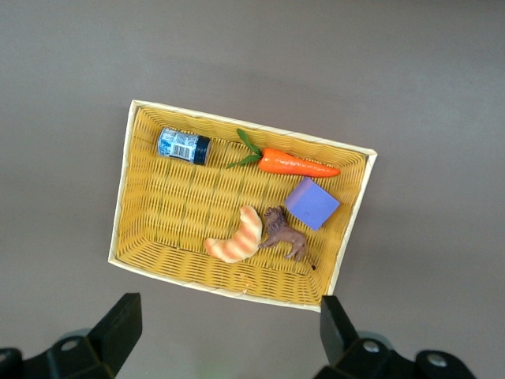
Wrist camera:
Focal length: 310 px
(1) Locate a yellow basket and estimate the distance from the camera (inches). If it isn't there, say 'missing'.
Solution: (245, 132), 16 in
